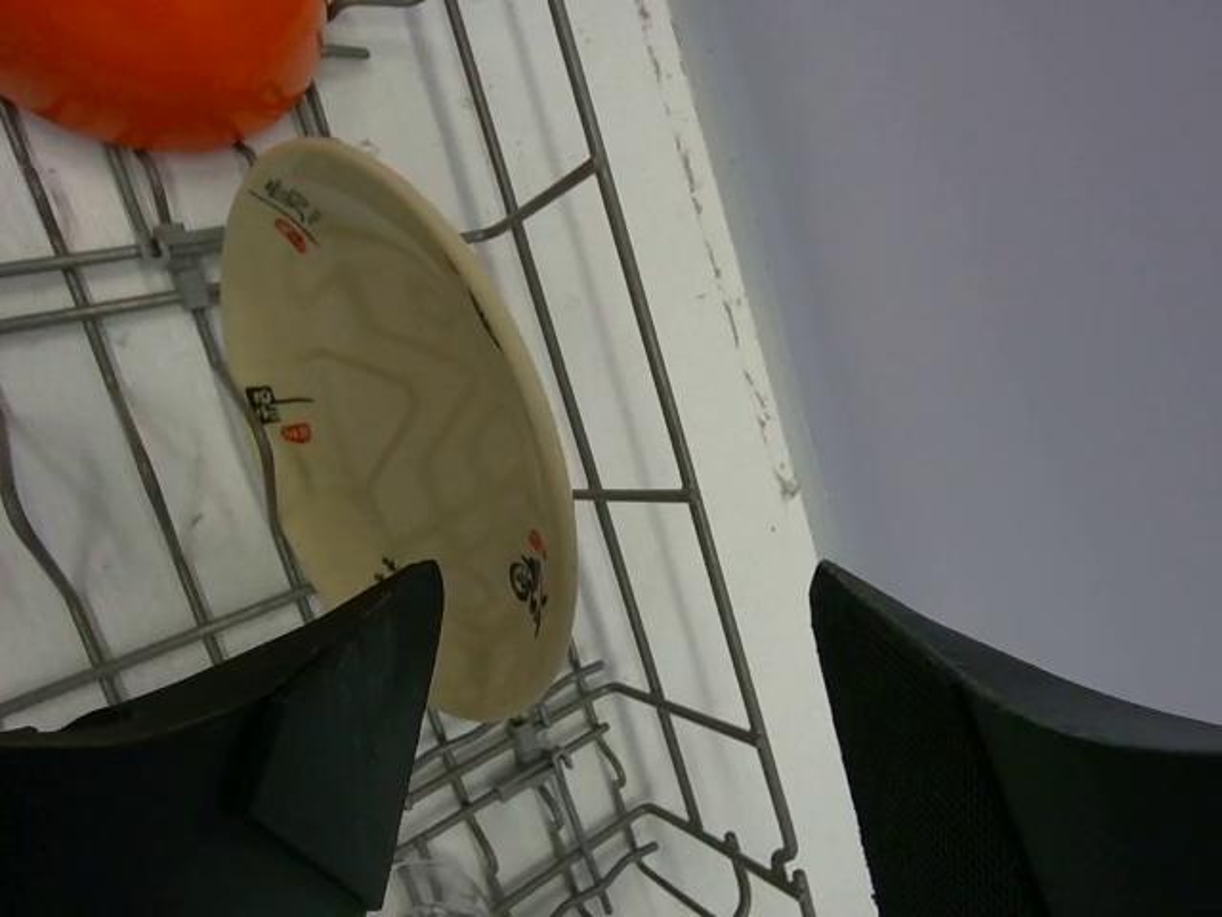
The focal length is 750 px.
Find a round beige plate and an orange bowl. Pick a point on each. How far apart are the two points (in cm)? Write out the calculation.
Round beige plate: pixel (384, 371), depth ≈ 19.4 cm
Orange bowl: pixel (146, 75), depth ≈ 19.6 cm
Gap in the image plane ≈ 10.2 cm
Depth gap = 19.6 - 19.4 = 0.2 cm
Total distance = √(gap in the image plane² + depth gap²) = √(10.2² + 0.2²) = 10.2 cm
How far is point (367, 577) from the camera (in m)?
0.238
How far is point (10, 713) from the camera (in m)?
0.208
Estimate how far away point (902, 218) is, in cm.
33.1
